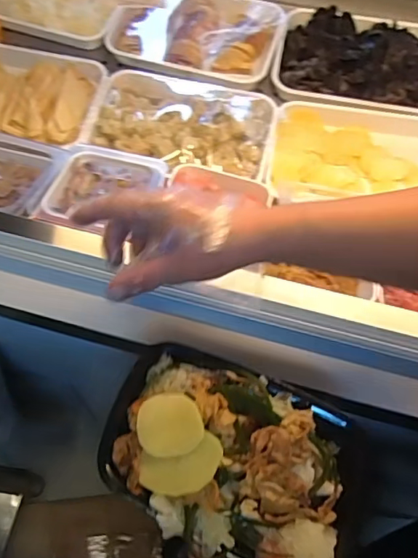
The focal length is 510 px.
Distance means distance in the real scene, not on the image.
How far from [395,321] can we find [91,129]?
56.5 cm

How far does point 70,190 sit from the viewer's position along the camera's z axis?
0.751 m

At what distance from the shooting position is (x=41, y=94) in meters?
0.889

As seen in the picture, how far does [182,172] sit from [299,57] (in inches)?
13.85

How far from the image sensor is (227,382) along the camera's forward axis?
1.453ft

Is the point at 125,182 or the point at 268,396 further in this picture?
the point at 125,182

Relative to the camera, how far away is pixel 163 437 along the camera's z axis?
1.300 feet

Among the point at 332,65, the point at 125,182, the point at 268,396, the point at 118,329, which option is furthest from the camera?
the point at 332,65

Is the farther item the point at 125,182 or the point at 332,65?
the point at 332,65

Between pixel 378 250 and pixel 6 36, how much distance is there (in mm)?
885

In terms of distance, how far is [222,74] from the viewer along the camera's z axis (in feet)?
3.159

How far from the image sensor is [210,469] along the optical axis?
385mm

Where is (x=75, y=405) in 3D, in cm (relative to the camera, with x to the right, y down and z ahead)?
(-33.6, 30.8, 119.9)

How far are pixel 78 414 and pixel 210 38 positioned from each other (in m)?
0.881

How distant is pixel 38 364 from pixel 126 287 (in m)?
0.705

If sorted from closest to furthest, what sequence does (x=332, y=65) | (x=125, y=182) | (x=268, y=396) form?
(x=268, y=396) < (x=125, y=182) < (x=332, y=65)

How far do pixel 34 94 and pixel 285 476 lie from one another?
776mm

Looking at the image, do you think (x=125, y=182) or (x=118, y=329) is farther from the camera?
(x=125, y=182)

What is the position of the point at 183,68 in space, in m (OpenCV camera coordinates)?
(-0.057, -0.382, 0.940)

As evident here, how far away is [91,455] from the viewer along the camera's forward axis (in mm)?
1287

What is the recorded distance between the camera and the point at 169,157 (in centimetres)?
81.6

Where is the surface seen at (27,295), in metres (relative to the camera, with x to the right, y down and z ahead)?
(-0.207, 0.018, 0.545)

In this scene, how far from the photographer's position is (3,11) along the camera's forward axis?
95.6 cm
